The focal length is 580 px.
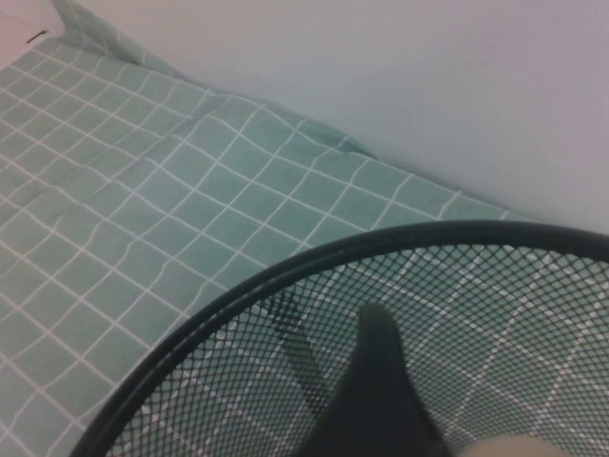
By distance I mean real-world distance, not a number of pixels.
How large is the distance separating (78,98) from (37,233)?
25.5cm

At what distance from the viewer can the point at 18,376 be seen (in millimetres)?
528

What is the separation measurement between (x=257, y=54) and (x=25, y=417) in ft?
1.376

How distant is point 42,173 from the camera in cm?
71.7

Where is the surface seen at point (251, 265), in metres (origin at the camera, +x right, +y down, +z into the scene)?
(-0.050, 0.024, 0.567)

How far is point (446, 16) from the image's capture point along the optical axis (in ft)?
1.370

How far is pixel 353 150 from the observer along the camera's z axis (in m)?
0.638

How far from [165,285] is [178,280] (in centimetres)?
1.4

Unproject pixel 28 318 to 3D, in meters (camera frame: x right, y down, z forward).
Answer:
(-0.267, 0.075, 0.567)

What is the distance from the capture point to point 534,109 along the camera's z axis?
16.90 inches

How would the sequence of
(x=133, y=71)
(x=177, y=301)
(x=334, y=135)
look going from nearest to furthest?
(x=177, y=301), (x=334, y=135), (x=133, y=71)

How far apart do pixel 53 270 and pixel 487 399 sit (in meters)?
0.436

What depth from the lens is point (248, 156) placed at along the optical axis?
2.160ft

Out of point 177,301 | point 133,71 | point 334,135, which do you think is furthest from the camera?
point 133,71

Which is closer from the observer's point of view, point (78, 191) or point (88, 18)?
point (78, 191)

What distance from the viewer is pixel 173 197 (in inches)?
25.10

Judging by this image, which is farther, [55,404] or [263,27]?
[263,27]

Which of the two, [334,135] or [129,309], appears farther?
[334,135]

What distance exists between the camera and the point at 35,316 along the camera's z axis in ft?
1.860

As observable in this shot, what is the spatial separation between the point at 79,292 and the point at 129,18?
38.4 cm

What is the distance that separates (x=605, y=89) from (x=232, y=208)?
368 millimetres

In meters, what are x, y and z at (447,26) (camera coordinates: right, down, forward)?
(0.105, -0.156, 0.423)

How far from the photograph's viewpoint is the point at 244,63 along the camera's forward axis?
65.4 cm
